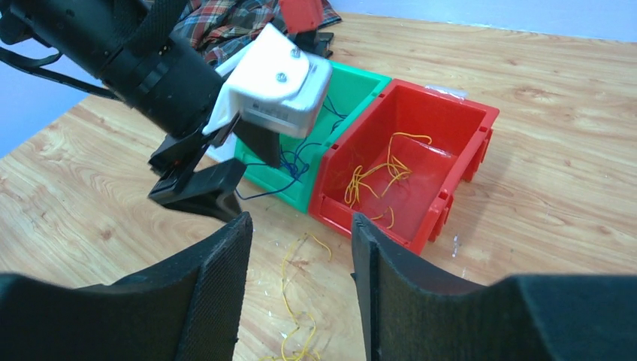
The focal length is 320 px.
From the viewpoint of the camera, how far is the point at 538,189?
0.34 m

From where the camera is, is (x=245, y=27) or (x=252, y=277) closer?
(x=252, y=277)

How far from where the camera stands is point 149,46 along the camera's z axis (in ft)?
0.62

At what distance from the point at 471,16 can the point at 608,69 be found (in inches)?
8.41

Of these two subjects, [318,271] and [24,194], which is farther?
[24,194]

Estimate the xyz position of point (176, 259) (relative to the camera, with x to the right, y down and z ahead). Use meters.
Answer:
(-0.039, 0.023, 0.092)

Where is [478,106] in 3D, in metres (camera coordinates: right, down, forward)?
(0.164, -0.072, 0.323)

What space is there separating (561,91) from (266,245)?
1.404 feet

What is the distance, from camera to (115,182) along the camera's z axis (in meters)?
0.47

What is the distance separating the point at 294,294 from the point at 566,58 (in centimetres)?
49.5

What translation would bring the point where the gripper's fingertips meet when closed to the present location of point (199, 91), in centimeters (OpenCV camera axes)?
(-7.0, -7.6, 6.1)

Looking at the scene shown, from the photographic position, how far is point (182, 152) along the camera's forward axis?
0.22 m

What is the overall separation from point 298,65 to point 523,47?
18.86 inches

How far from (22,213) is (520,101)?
0.72 metres

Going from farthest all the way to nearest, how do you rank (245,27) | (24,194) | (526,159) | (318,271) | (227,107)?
(245,27), (24,194), (526,159), (318,271), (227,107)

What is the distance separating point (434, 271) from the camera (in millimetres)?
82

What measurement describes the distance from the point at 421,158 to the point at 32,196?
570 mm

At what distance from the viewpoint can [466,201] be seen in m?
0.35

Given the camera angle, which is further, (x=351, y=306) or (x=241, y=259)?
(x=351, y=306)

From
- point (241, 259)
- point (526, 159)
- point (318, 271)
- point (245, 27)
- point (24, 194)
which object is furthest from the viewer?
point (245, 27)

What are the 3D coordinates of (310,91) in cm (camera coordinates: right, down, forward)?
(-0.3, -4.6, 16.9)

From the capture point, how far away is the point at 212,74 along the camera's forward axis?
0.22 meters

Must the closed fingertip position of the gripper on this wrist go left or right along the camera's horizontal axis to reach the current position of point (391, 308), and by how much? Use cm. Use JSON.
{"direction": "right", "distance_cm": 2.2}

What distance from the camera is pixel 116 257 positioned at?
38.9 centimetres

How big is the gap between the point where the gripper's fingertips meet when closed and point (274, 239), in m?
0.22

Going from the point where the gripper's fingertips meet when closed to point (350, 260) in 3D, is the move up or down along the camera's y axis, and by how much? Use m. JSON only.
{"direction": "down", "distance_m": 0.064}

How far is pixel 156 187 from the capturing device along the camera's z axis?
0.24 m
